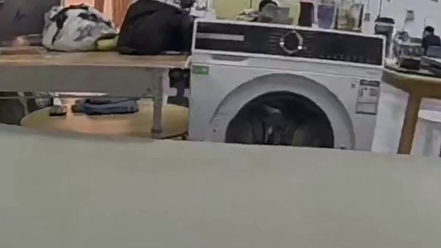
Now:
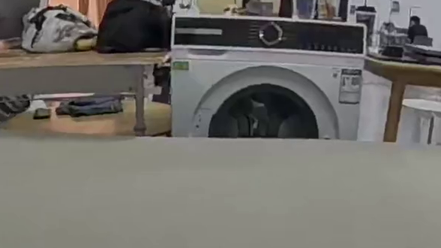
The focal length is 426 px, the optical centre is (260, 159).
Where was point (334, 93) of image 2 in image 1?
[352, 103]
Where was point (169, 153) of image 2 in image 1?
[185, 156]
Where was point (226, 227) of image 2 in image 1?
[249, 235]
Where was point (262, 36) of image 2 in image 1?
[282, 44]
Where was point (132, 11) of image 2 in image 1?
[154, 14]
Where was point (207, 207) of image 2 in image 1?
[229, 214]
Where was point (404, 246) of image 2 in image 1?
out of view
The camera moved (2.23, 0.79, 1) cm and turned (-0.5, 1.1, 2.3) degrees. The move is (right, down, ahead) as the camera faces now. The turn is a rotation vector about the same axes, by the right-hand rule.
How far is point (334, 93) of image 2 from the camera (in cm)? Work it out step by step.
In image 1: (352, 103)
Lens distortion: small
With the camera's turn undone = (352, 103) rotated by (0.5, -1.1, -2.3) degrees = (341, 96)
Parallax in x = 341 - 334 = 7 px, too small to triangulate
Depth by eye ~ 127.5 cm
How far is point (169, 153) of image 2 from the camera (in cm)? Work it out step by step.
In image 1: (185, 156)
Lens distortion: small
With the camera's turn undone = (185, 156) rotated by (0.5, -1.1, -2.3) degrees = (176, 155)
Parallax in x = 176 - 169 = 7 px, too small to triangulate
Depth by eye ~ 86.5 cm
